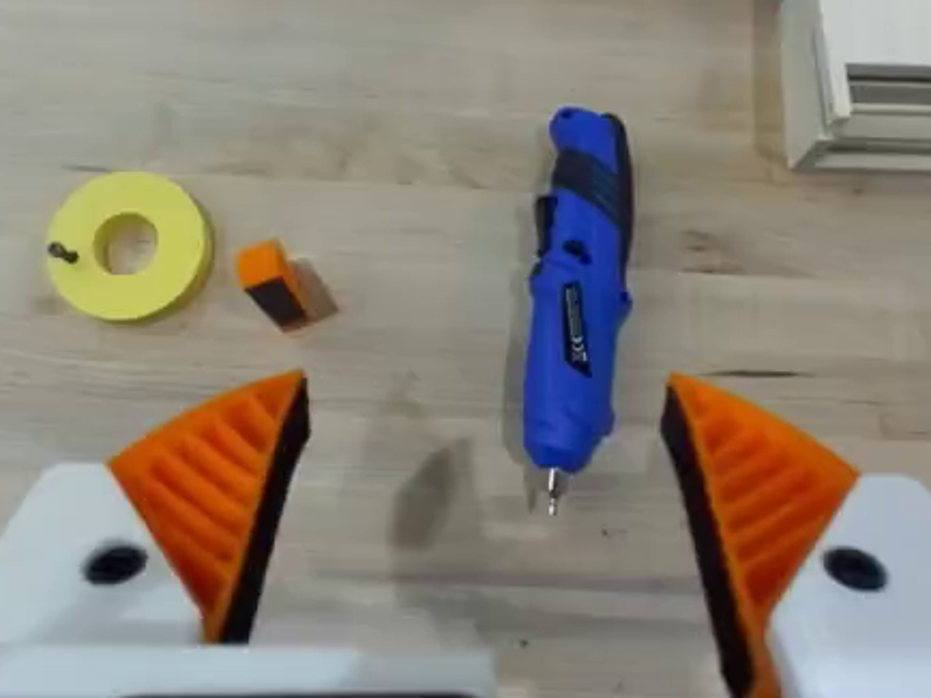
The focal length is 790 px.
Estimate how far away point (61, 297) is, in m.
0.45
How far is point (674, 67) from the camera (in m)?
0.48
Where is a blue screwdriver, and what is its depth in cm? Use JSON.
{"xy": [586, 211], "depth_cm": 42.5}
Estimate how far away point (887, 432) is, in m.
0.43
